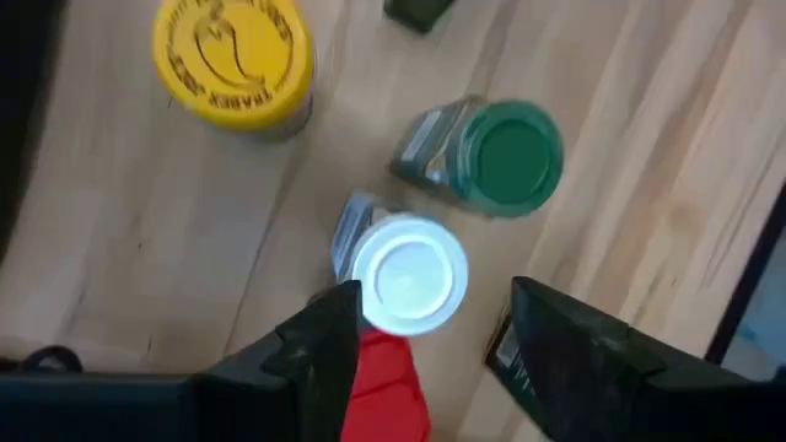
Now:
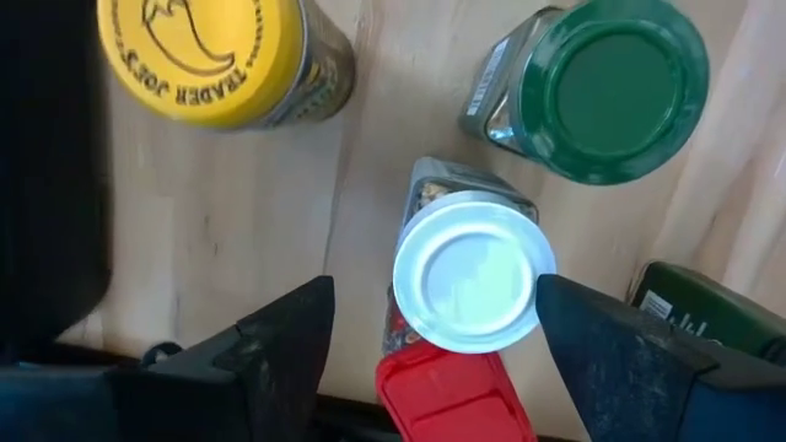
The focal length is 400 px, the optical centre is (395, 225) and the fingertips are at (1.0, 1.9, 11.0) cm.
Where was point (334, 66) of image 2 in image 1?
[307, 102]
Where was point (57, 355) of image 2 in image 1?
out of view
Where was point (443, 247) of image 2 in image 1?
[393, 251]
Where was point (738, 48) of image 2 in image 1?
[580, 152]
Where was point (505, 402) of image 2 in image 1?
[411, 388]
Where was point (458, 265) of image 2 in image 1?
[402, 266]
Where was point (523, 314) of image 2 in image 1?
[442, 307]
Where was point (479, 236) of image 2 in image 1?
[419, 244]
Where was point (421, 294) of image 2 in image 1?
[374, 286]
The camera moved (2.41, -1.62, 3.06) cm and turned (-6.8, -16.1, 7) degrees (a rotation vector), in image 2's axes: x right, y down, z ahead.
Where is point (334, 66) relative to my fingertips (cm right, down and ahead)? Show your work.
Match in image 1: (307, 102)
Lens distortion: small
Without the rotation = (307, 102) rotated by (6.8, 16.1, -7) degrees = (402, 57)
Shift in x = 402 - 334 = 68 px
Pixels from centre = 402 - 395 = 7 px
Depth = (focal length * move right - pixels from centre * move ahead) / shift = (400 * 2.41 - 7 * 3.06) / 68 = (964 - 21.42) / 68 = 942.58 / 68 = 13.9 cm
Right of the camera = (x - centre x) * depth / focal length = (334 - 395) * 13.9 / 400 = -2.1 cm
Down from the camera = (y - centre y) * depth / focal length = (66 - 225) * 13.9 / 400 = -5.5 cm
Offset = (right, down, depth) - fingertips = (-2.1, -5.5, 13.9) - (1.0, 1.9, 11.0) = (-3.1, -7.4, 2.9) cm
If I closed now, would that point be between the fingertips? no
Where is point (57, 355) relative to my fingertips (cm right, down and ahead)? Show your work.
Match in image 1: out of view, so can't triangulate
Estimated depth: about 23.3 cm
Right of the camera: about -20.0 cm
Down from the camera: about 7.7 cm
Offset = (right, down, depth) - fingertips = (-20.0, 7.7, 23.3) - (1.0, 1.9, 11.0) = (-21.0, 5.8, 12.3) cm
If I closed now, would that point be between the fingertips? no
